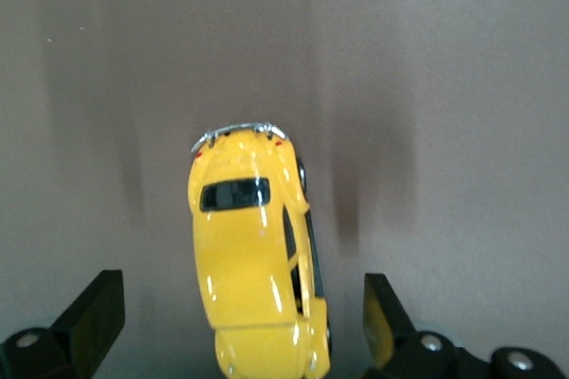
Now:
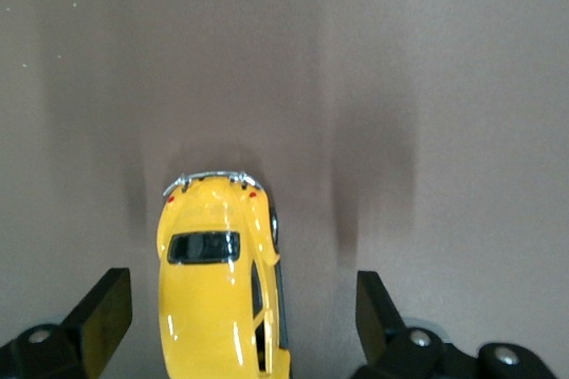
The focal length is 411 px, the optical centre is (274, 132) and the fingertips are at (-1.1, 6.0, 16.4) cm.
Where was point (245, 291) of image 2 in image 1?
[278, 233]
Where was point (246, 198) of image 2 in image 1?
[273, 147]
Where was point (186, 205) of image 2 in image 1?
[214, 158]
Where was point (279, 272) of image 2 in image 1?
[310, 222]
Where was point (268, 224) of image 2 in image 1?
[296, 173]
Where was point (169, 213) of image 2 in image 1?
[198, 167]
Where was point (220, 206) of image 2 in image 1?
[248, 156]
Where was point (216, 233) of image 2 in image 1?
[245, 180]
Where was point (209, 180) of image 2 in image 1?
[235, 134]
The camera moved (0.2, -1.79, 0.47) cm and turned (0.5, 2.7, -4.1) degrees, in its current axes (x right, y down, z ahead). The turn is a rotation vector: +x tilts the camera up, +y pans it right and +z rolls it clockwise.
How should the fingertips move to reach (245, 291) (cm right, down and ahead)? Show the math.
Same point in image 1: (278, 233)
Lens distortion: small
Without the rotation = (278, 233) rotated by (-0.5, -2.7, 4.1) degrees = (251, 236)
Shift in y = 236 - 291 = -55 px
Pixels from centre = 236 - 132 = 104 px
Depth = (focal length * move down - pixels from centre * move ahead) / shift = (411 * (-1.79) - 104 * 0.47) / (-55) = (-735.69 - 48.88) / (-55) = -784.57 / (-55) = 14.3 cm
Right of the camera = (x - centre x) * depth / focal length = (245 - 274) * 14.3 / 411 = -1.0 cm
Down from the camera = (y - centre y) * depth / focal length = (291 - 132) * 14.3 / 411 = 5.5 cm
Offset = (right, down, depth) - fingertips = (-1.0, 5.5, 14.3) - (-1.1, 6.0, 16.4) = (0.1, -0.5, -2.1) cm
Between the fingers? yes
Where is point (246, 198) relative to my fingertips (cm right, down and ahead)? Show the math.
Same point in image 1: (273, 147)
Lens distortion: small
Without the rotation = (273, 147) rotated by (-0.5, -2.7, 4.1) degrees = (252, 150)
Shift in y = 150 - 198 = -48 px
Pixels from centre = 150 - 132 = 18 px
Depth = (focal length * move down - pixels from centre * move ahead) / shift = (411 * (-1.79) - 18 * 0.47) / (-48) = (-735.69 - 8.46) / (-48) = -744.15 / (-48) = 15.5 cm
Right of the camera = (x - centre x) * depth / focal length = (246 - 274) * 15.5 / 411 = -1.1 cm
Down from the camera = (y - centre y) * depth / focal length = (198 - 132) * 15.5 / 411 = 2.5 cm
Offset = (right, down, depth) - fingertips = (-1.1, 2.5, 15.5) - (-1.1, 6.0, 16.4) = (0.0, -3.5, -0.9) cm
Between the fingers? no
